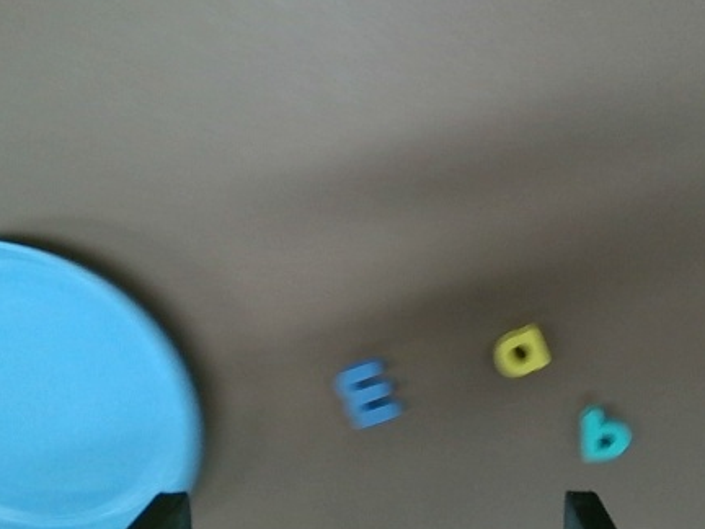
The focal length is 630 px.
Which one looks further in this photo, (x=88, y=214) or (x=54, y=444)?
(x=54, y=444)

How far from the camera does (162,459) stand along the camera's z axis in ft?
1.180

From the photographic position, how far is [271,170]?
327mm

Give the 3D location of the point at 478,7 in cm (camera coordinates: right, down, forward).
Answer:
(6.1, -12.3, 29.7)

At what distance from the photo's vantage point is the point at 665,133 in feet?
1.003

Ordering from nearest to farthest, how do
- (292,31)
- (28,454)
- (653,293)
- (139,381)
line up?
(292,31)
(653,293)
(139,381)
(28,454)

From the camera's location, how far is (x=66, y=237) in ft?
1.130

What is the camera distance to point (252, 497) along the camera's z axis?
0.380 metres

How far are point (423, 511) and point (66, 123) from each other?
289mm

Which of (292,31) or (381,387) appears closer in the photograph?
(292,31)

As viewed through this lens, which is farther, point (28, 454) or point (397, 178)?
point (28, 454)

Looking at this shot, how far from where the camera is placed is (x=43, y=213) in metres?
0.342

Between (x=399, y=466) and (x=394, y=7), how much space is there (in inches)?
9.83

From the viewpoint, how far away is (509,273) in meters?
0.332

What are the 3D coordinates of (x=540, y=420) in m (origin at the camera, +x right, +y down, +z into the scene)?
(0.108, 0.090, 0.354)

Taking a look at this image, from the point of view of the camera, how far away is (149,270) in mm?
345

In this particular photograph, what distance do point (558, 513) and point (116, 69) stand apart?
34.5 cm

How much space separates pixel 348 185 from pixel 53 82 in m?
0.151

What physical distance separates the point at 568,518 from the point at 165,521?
89 millimetres

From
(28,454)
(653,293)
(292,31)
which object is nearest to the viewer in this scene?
(292,31)

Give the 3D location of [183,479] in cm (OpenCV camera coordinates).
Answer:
(-9.0, 11.6, 35.0)

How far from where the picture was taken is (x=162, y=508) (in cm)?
14.4

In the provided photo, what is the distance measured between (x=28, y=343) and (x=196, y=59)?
6.92 inches
